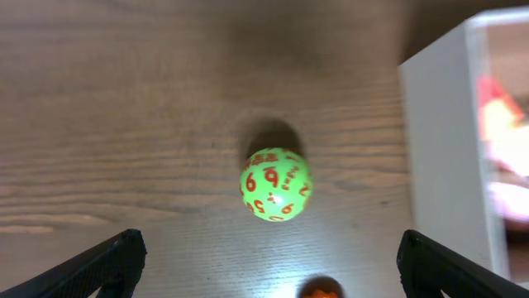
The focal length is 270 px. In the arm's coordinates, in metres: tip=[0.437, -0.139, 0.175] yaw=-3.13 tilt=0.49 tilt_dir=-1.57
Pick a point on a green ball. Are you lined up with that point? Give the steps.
Green ball: at (276, 180)
Going straight down, the gripper lands at: (263, 196)
Offset right in the picture ≈ 0.010 m
Offset up in the picture ≈ 0.012 m
Picture right, in the arm's axes = (cos(yaw), sin(yaw)) = (cos(-3.13), sin(-3.13)) = (-1.000, -0.012)
Picture up, in the arm's axes = (-sin(yaw), cos(yaw)) = (0.012, -1.000)
Move = offset right × picture right + offset up × picture up = 0.010 × (-1.000, -0.012) + 0.012 × (0.012, -1.000) = (-0.010, -0.012) m
Goal = tip + move = (0.437, -0.139) + (-0.010, -0.012) = (0.427, -0.151) m
Length of the move = √((-0.010)² + (-0.012)²) = 0.016 m
Lined up (within 0.02 m)? 0.016 < 0.02, so yes
